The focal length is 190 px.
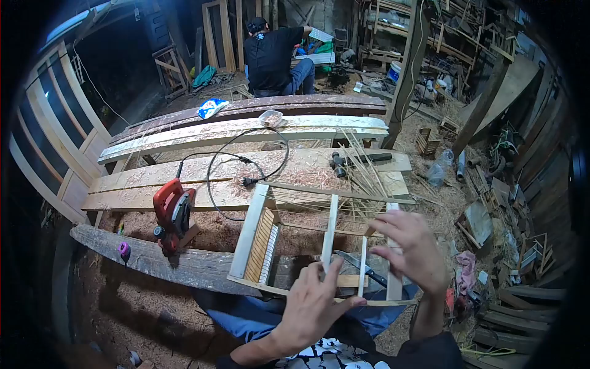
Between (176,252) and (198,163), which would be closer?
(176,252)

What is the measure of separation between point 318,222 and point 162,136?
3.408ft

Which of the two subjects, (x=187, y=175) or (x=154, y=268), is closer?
(x=154, y=268)

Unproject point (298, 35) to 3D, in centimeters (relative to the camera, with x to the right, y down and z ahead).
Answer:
(2.0, -128.1, 122.0)

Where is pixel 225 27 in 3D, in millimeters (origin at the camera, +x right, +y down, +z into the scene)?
(-1173, -2651, 2116)

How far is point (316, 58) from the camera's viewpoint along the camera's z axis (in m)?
2.41

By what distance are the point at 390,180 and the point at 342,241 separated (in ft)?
1.40

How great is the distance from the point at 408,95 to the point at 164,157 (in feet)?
7.07

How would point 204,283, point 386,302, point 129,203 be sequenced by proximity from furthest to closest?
point 129,203 → point 204,283 → point 386,302

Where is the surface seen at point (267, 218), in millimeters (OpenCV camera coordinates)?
(-71, 78, 469)

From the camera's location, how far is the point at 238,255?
0.32 m

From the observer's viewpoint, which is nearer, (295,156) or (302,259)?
(302,259)

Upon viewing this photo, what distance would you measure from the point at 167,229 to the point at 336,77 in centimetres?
221.8

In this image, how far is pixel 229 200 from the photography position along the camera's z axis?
0.66 meters

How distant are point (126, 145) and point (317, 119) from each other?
126.0cm

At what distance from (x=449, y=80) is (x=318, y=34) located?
7.512 feet

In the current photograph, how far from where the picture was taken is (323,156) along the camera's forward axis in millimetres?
734

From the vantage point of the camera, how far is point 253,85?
1.42 meters

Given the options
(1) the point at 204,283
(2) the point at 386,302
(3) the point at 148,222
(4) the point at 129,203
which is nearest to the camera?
(2) the point at 386,302

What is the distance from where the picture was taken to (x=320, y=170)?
70.0 cm

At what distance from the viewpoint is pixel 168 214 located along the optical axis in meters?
0.52

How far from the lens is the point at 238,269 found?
0.30 meters

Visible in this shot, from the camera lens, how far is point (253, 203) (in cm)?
36.9
